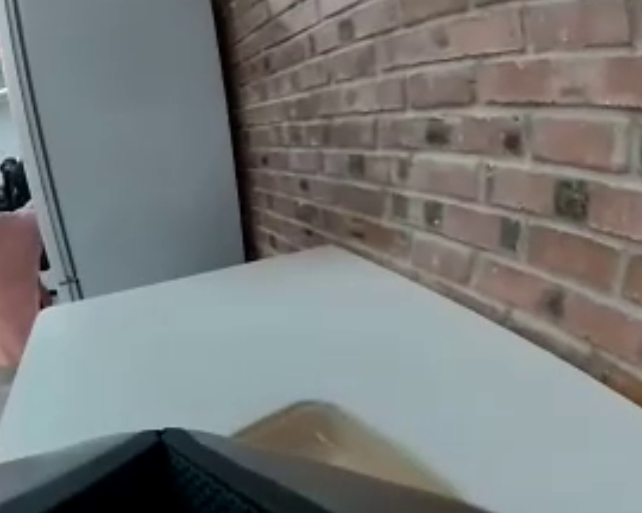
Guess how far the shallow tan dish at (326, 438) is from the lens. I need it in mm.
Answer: 273
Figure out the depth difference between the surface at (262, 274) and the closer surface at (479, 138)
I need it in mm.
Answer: 181
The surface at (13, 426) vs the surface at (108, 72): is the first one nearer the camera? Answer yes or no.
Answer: Yes.
